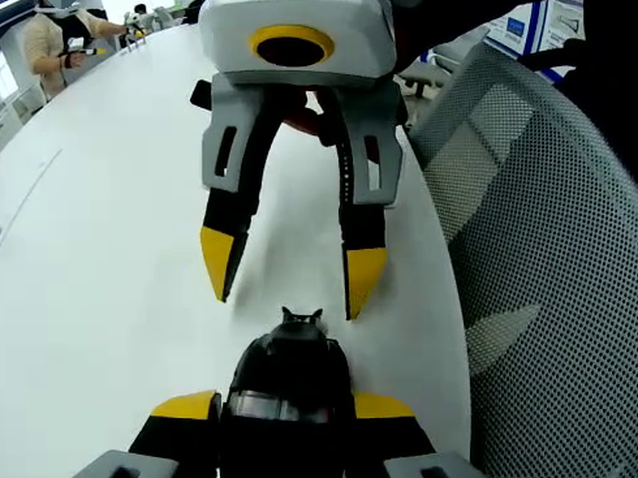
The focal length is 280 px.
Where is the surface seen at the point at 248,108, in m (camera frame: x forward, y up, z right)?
(0.130, 0.069, -0.035)

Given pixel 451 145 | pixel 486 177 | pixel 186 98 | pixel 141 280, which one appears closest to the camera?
pixel 141 280

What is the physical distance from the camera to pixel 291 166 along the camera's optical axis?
270 millimetres

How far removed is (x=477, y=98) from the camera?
23.5cm

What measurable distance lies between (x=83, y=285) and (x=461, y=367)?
0.32m

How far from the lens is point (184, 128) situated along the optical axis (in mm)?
325

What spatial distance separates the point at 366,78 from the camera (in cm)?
10.2

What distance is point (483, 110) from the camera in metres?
0.23

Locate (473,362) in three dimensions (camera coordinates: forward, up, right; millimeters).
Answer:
(186, -97, 131)

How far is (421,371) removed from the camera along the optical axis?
0.16 metres

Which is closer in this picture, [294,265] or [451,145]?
[294,265]

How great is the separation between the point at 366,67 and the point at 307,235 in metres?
0.15

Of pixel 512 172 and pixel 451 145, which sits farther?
pixel 451 145

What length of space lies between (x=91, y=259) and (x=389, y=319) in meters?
0.27

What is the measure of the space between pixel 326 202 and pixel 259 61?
156 mm

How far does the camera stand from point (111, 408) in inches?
4.89

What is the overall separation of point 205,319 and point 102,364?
9.4cm

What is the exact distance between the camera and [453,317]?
18.2 centimetres

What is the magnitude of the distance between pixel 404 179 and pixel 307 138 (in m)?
0.12

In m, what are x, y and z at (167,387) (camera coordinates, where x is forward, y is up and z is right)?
(0.141, -0.096, -0.098)

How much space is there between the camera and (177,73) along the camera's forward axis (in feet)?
1.62

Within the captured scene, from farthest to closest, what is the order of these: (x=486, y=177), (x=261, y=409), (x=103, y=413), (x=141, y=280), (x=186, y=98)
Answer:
(x=186, y=98)
(x=486, y=177)
(x=141, y=280)
(x=103, y=413)
(x=261, y=409)
